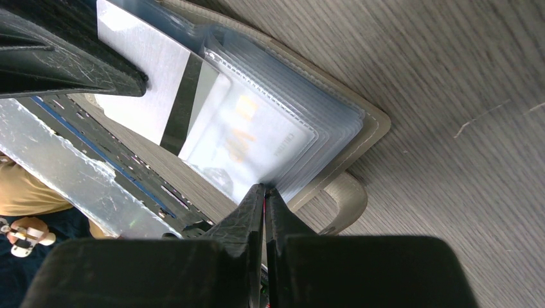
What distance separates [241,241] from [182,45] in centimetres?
7.6

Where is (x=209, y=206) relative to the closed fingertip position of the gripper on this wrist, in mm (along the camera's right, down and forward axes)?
(-53, 28, 112)

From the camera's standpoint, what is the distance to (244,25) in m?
0.106

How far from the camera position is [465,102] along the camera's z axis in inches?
3.53

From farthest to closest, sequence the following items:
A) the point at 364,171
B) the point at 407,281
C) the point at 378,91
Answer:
the point at 364,171
the point at 378,91
the point at 407,281

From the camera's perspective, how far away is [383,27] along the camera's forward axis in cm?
8.6

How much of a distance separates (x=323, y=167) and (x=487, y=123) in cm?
5.9

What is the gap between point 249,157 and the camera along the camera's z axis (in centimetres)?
13.1

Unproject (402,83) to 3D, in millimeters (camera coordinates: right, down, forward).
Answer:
(46, -26, 95)

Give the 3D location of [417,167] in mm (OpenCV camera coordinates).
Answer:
(62, 4, 116)

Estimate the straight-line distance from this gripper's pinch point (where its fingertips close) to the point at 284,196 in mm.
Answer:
12

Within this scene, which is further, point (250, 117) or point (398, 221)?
point (398, 221)

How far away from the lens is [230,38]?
10.6 centimetres

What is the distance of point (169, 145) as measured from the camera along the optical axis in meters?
0.161

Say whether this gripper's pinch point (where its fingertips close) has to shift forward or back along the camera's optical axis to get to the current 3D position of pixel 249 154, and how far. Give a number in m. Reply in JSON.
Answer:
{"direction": "back", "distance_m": 0.019}

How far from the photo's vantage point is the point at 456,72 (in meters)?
0.085

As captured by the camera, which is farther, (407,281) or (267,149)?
(267,149)

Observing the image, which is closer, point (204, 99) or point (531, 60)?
point (531, 60)

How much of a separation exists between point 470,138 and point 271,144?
0.073 m

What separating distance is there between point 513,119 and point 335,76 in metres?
0.058

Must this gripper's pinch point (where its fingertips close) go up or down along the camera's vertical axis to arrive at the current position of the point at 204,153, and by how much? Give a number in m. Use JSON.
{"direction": "up", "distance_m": 0.020}

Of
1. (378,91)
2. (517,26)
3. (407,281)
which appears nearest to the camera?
(407,281)

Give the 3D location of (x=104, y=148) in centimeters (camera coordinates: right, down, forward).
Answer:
(-17.3, -0.9, 28.9)

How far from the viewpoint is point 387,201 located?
0.140 m

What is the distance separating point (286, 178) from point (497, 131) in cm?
8.0

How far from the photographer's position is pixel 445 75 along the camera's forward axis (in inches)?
3.42
